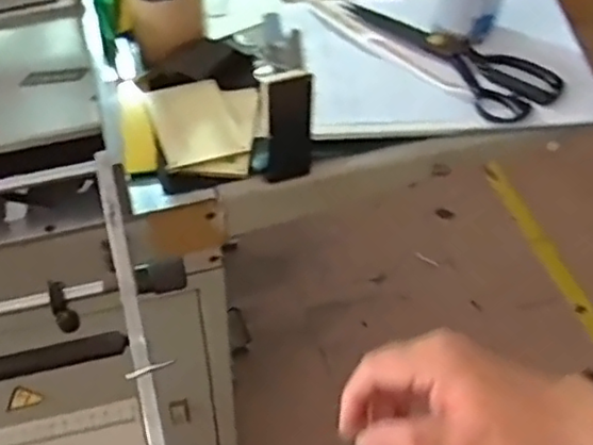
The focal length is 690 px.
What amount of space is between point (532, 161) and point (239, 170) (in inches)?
56.72

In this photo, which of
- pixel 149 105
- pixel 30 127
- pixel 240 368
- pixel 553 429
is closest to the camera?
pixel 553 429

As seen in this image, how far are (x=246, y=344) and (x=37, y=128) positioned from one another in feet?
3.461

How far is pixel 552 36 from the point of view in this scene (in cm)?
76.4

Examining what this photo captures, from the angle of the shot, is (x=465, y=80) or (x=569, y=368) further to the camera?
(x=569, y=368)

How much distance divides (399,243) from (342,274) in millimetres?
165

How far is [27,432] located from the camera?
0.462 m

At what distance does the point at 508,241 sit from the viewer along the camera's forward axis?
71.60 inches

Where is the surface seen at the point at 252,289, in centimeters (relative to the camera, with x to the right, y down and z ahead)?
(-10.9, 15.9, 163.4)

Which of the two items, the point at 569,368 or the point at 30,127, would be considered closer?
the point at 30,127

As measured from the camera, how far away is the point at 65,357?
1.673 feet

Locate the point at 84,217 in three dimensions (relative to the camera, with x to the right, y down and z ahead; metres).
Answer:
(-0.203, -0.005, 0.633)

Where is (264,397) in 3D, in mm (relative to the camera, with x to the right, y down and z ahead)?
(-74, 381, 1481)

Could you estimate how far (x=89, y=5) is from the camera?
724 mm

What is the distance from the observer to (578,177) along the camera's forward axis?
77.25 inches

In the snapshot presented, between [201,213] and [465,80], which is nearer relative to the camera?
[201,213]

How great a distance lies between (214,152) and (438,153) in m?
0.216

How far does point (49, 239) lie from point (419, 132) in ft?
1.211

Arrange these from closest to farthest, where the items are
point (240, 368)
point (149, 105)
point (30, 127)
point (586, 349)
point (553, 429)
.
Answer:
point (553, 429)
point (30, 127)
point (149, 105)
point (240, 368)
point (586, 349)

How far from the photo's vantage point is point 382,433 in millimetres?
411

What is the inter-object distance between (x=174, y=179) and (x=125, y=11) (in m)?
0.225

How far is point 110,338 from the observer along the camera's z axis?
1.673ft

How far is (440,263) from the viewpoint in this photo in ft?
5.823
